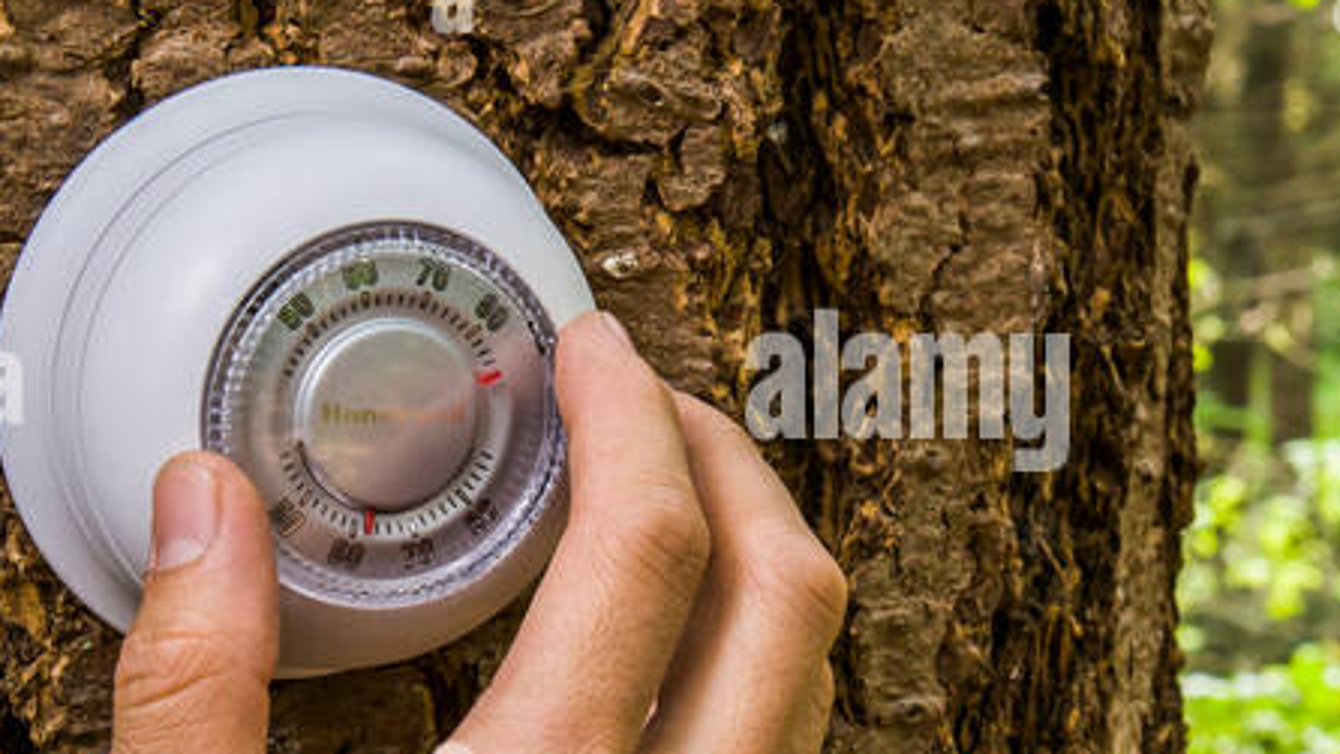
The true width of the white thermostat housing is 4 inches.
